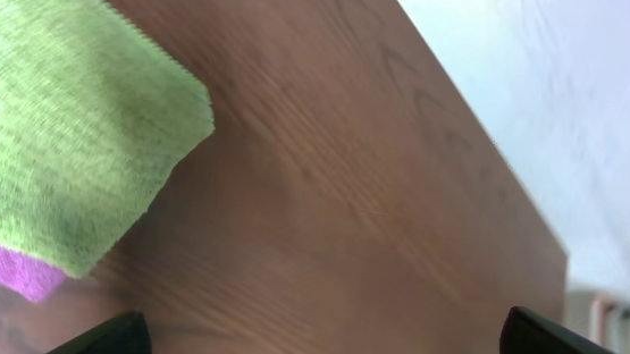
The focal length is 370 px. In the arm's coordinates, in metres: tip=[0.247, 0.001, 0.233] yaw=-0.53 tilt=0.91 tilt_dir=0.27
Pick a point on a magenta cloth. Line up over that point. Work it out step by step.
Magenta cloth: at (24, 274)
Where the gripper would land: (98, 272)
Error right in the image ≈ -0.048 m
Error up in the image ≈ 0.004 m
Image right, in the arm's axes = (cos(yaw), sin(yaw)) = (cos(-0.53), sin(-0.53)) = (0.863, -0.506)
Image up, in the arm's axes = (-sin(yaw), cos(yaw)) = (0.506, 0.863)
Move = error right · image right + error up · image up = -0.048 · (0.863, -0.506) + 0.004 · (0.506, 0.863) = (-0.039, 0.028) m
Target = tip + move = (0.247, 0.001) + (-0.039, 0.028) = (0.208, 0.029) m
Length of the move = √((-0.039)² + 0.028²) = 0.048 m
Lined up to begin with (within 0.02 m)? 0.048 ≥ 0.02, so no
